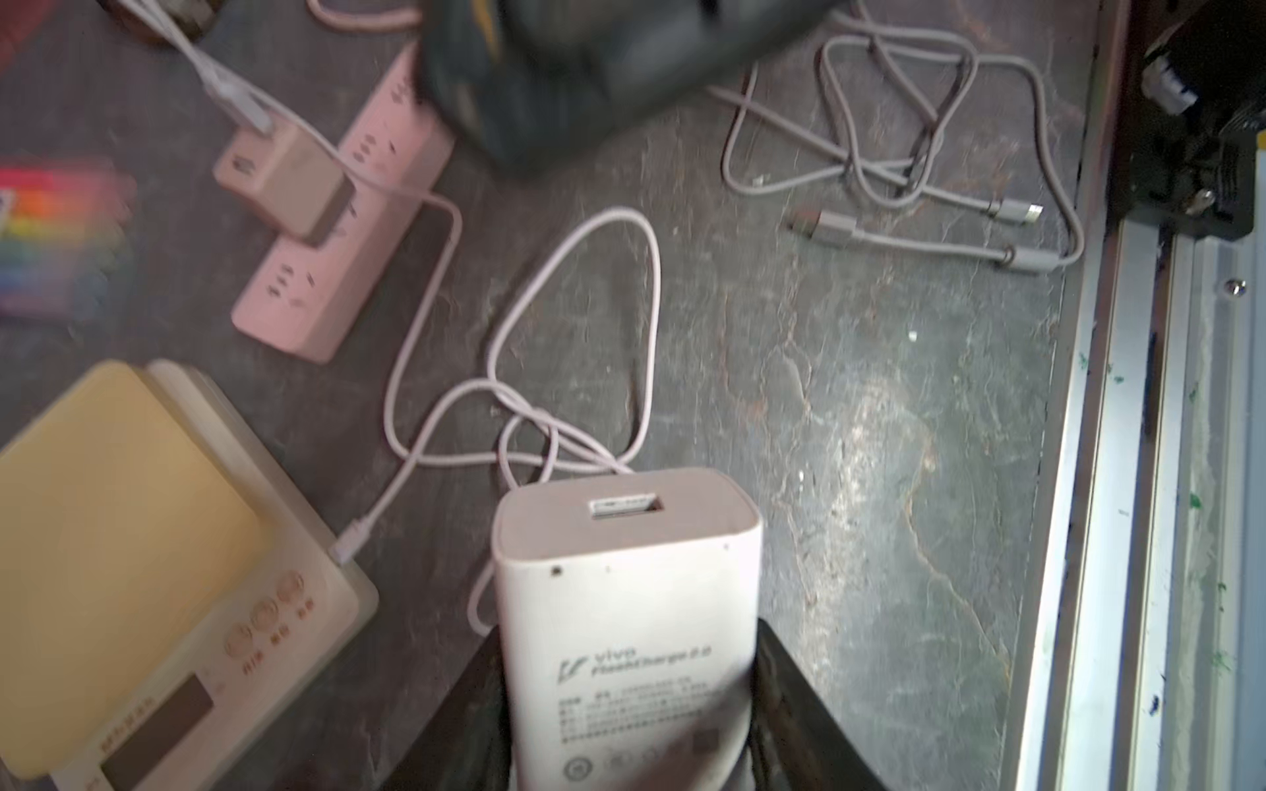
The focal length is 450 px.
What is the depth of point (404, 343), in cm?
25.6
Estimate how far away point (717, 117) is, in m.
0.290
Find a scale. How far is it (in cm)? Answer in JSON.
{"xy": [273, 637], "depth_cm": 20.3}
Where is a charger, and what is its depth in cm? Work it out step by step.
Pixel: (626, 616)
Edges: (499, 629), (757, 629)
Apparent size = 757 - 499 = 258 px
Physical size ≈ 4.3 cm
Depth = focal length * physical size / apparent size = 450 * 4.3 / 258 = 7.5 cm
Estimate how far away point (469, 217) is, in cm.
27.5
